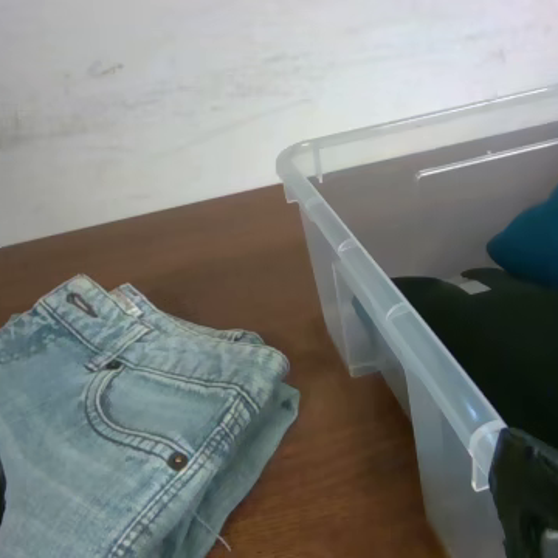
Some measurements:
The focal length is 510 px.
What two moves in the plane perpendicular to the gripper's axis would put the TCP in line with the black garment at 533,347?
In the gripper's own frame, pointing the fingers straight at the black garment at 533,347 calls for a shift of 13.8 centimetres to the right and 6.5 centimetres down.
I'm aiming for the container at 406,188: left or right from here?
From what I can see, right.
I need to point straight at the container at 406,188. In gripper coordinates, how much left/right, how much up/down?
To line the gripper up with the container at 406,188 in its own frame, it should move 11.0 centimetres to the right and 2.7 centimetres down.
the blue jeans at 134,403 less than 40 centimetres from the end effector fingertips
Yes
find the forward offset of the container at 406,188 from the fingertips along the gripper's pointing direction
I'd say 28.1 centimetres.
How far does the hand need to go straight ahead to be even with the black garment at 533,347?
It's 13.4 centimetres.
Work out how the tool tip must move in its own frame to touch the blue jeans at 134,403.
The fingertips will meet the blue jeans at 134,403 after a gripper-frame move of 7.0 centimetres to the left, 12.6 centimetres down and 16.6 centimetres forward.
